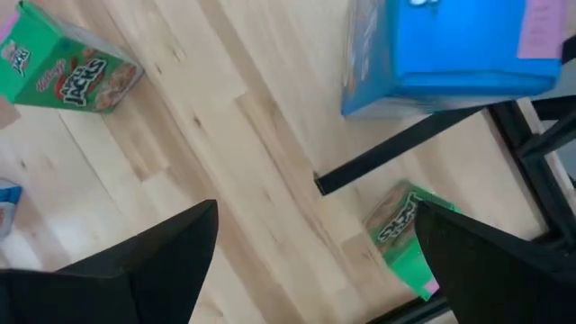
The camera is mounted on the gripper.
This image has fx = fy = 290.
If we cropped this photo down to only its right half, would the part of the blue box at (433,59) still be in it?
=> yes
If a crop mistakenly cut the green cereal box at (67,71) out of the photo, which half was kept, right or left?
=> right
